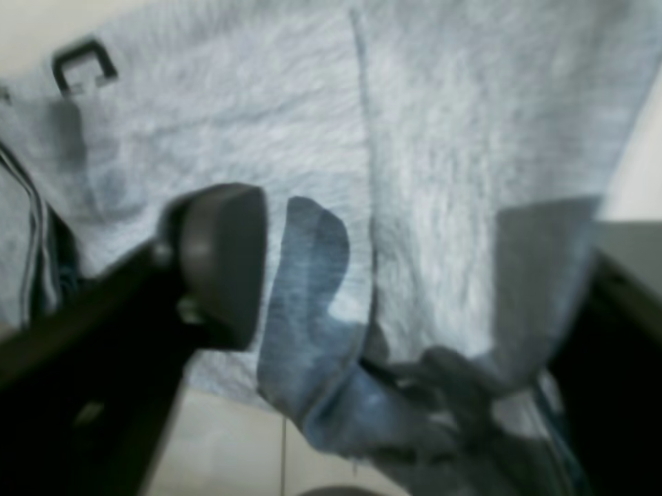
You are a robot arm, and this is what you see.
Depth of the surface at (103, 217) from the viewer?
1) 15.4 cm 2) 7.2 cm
1
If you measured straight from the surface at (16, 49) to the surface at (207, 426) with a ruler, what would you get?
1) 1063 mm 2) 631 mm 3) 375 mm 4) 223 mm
4
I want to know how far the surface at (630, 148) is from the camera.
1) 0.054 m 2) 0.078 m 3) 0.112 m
2
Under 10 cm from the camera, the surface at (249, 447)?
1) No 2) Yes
1
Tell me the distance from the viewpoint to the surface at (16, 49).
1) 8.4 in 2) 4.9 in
1
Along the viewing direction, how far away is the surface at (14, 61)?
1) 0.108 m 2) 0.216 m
2
